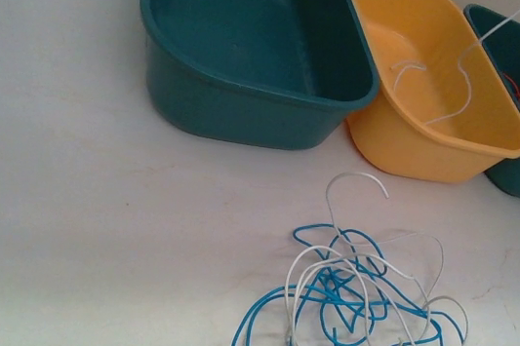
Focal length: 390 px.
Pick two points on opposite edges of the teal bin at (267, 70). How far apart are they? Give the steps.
Actual size ≈ 15.6 cm
Edges: (147, 71), (375, 71)
Size in pixels = 375 - 147 = 228 px
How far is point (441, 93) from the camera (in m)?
0.423
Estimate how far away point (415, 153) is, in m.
0.300
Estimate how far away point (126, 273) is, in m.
0.204
